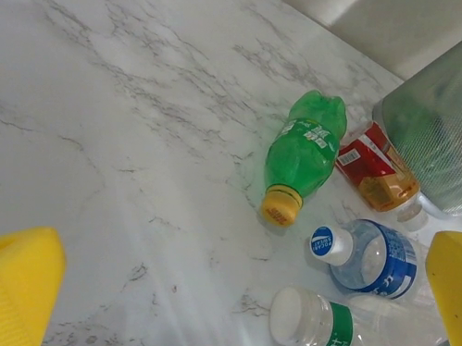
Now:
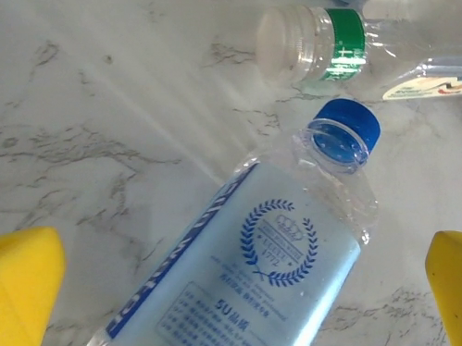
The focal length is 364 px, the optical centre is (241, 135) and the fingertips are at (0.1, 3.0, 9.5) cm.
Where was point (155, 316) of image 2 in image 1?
out of view
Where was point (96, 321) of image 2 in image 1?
out of view
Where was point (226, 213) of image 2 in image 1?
out of view
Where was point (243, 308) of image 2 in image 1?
out of view
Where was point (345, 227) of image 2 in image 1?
out of view
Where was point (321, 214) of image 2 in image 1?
out of view
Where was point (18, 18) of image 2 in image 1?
[131, 241]
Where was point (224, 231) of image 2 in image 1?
out of view
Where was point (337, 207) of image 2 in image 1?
out of view
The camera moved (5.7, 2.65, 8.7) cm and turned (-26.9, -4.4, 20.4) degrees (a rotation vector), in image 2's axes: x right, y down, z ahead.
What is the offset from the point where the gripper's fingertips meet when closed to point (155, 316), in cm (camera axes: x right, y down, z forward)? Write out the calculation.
Match in image 1: out of view, so can't triangulate
Depth ≈ 10.7 cm
Right of the camera = (x - centre x) * depth / focal length = (155 - 241) * 10.7 / 364 = -2.5 cm
Down from the camera = (y - centre y) * depth / focal length = (316 - 135) * 10.7 / 364 = 5.3 cm
From the fingertips = (right, down, depth) - fingertips = (-2.5, 5.3, 10.7) - (0.1, 3.0, 9.5) = (-2.6, 2.3, 1.2) cm
Between the fingers? no
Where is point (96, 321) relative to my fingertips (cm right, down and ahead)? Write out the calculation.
Match in image 1: out of view, so can't triangulate
Depth ≈ 14.3 cm
Right of the camera = (x - centre x) * depth / focal length = (96 - 241) * 14.3 / 364 = -5.7 cm
Down from the camera = (y - centre y) * depth / focal length = (321 - 135) * 14.3 / 364 = 7.3 cm
From the fingertips = (right, down, depth) - fingertips = (-5.7, 7.3, 14.3) - (0.1, 3.0, 9.5) = (-5.8, 4.3, 4.8) cm
Between the fingers? no
